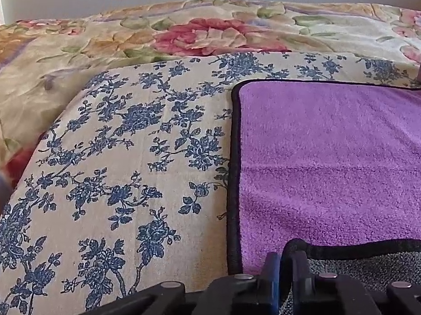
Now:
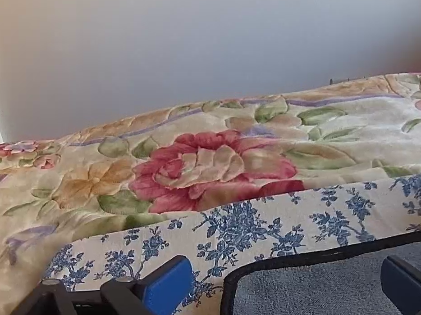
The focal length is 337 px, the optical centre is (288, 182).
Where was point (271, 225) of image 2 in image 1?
[266, 66]
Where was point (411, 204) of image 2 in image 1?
[369, 73]
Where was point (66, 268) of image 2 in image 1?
[105, 81]
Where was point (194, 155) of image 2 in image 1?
[205, 32]
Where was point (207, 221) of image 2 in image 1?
[219, 60]
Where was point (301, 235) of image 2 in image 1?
[287, 73]
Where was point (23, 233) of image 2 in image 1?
[56, 72]
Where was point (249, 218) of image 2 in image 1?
[250, 61]
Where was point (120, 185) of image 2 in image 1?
[143, 45]
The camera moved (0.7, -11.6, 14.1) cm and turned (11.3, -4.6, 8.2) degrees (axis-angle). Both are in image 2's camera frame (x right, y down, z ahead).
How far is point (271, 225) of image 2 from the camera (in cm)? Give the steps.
In image 1: (266, 66)
Lens distortion: too large to triangulate
Depth ≈ 35.0 cm
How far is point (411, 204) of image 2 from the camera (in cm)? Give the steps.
In image 1: (369, 73)
Lens distortion: too large to triangulate
Depth ≈ 36.6 cm
